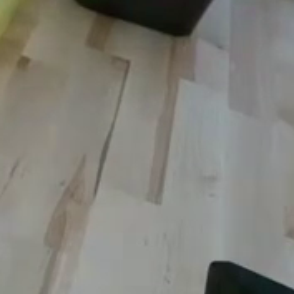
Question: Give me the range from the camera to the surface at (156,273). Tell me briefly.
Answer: The surface at (156,273) sits about 32.5 centimeters away.

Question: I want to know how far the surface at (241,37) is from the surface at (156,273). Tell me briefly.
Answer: 31.8 centimeters

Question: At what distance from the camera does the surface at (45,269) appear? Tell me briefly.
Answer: About 29.7 centimeters.

